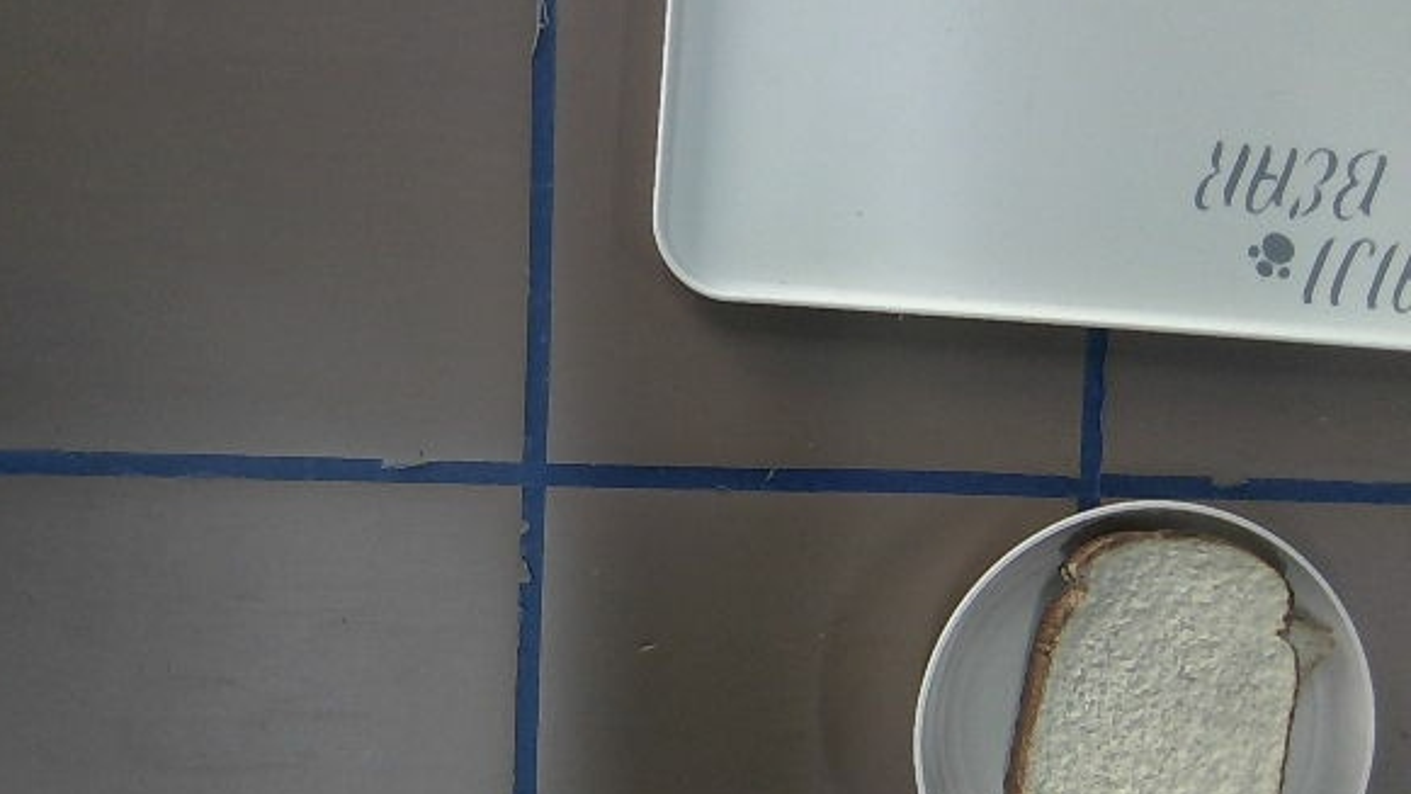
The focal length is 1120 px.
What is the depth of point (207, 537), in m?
0.452
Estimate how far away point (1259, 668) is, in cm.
45.9
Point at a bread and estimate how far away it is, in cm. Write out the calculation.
Position in the image: (1159, 690)
Edges: (1026, 684), (1291, 714)
Apparent size = √((1291 - 1026)² + (714 - 684)²) = 267 px
Actual size ≈ 11.4 cm
Depth = focal length × actual size / apparent size = 1120 × 11.4 / 267 = 47.8 cm
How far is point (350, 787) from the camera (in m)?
0.467
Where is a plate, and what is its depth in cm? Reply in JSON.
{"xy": [970, 690], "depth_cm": 46.2}
